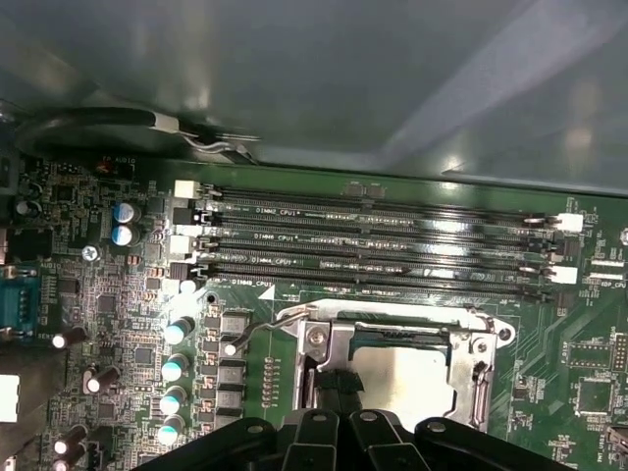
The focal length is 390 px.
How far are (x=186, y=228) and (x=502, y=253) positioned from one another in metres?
0.131

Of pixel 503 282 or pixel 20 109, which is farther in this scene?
pixel 503 282

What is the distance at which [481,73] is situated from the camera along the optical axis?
6.7cm

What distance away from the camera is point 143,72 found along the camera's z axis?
8.5 centimetres

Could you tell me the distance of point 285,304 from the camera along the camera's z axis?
0.165 m

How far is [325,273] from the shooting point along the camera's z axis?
6.47 inches

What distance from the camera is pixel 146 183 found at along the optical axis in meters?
0.161

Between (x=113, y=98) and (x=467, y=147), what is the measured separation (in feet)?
0.322

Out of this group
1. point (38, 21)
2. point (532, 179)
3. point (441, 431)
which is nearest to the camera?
point (38, 21)

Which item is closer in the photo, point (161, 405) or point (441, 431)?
point (441, 431)

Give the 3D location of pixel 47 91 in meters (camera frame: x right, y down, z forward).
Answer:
(-0.066, -0.037, 0.095)

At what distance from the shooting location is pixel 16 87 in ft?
0.305

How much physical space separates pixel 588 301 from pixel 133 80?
19.5 centimetres

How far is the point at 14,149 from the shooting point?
12.1 cm

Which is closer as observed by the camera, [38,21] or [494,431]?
[38,21]

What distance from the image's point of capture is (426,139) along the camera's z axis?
110 mm

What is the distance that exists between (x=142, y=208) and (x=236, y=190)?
0.040 metres

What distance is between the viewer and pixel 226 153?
0.509ft

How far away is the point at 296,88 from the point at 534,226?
0.125 meters

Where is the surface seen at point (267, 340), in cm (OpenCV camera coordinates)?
(-2.0, 4.3, 16.5)

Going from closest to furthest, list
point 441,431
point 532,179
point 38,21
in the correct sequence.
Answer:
point 38,21 < point 441,431 < point 532,179

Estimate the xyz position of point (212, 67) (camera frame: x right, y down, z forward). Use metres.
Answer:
(-0.021, -0.036, 0.080)

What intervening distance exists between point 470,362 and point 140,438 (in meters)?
0.145
